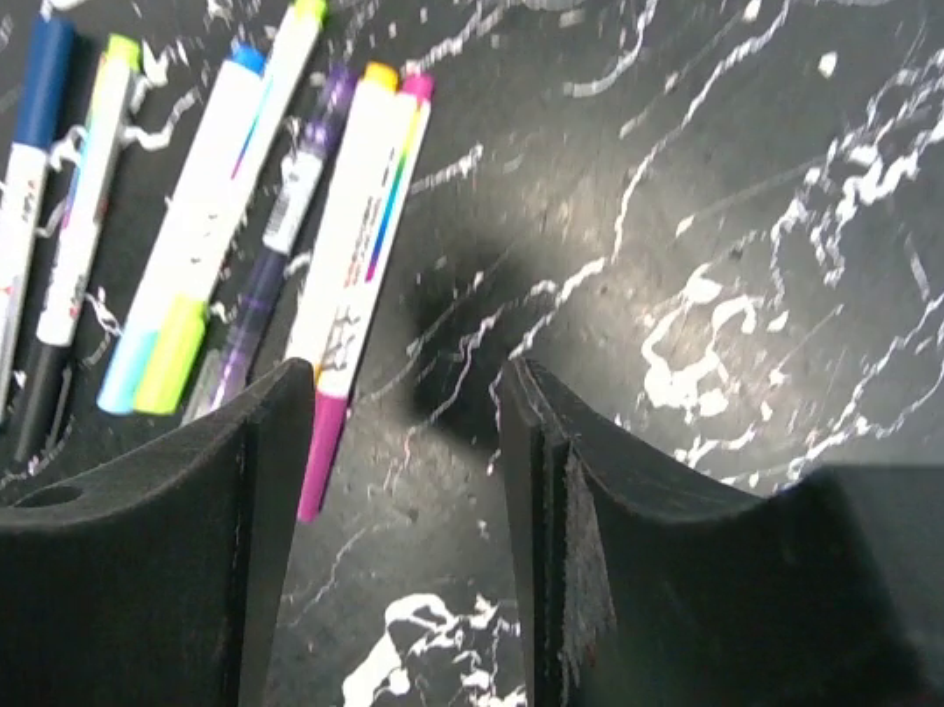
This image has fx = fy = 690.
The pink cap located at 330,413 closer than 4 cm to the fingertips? nope
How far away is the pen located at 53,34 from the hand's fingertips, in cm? It measures 16.6 cm.
